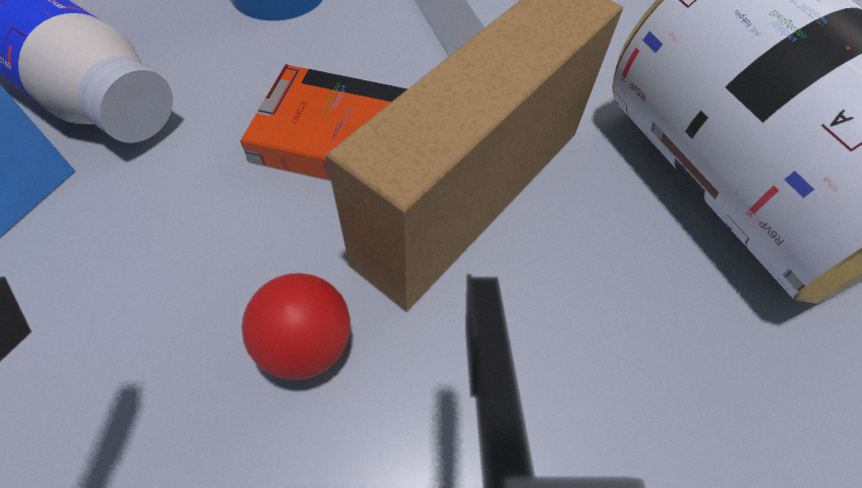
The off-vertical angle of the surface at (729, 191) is 7°.
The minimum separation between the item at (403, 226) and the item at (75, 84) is 0.101 m.
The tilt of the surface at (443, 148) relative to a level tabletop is 0°.
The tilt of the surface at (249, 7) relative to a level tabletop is 90°.
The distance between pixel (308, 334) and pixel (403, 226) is 0.043 m.
